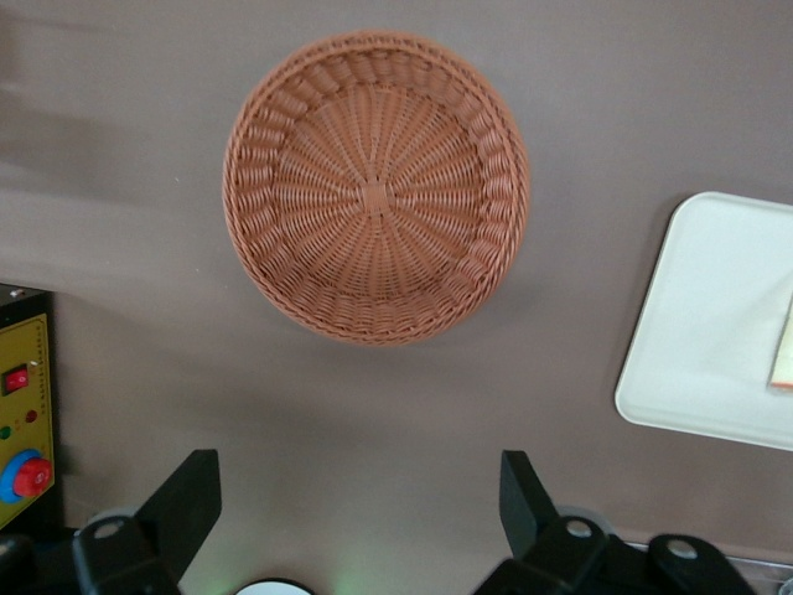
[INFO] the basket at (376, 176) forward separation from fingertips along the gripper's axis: 35.8 cm
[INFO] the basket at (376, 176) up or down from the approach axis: up
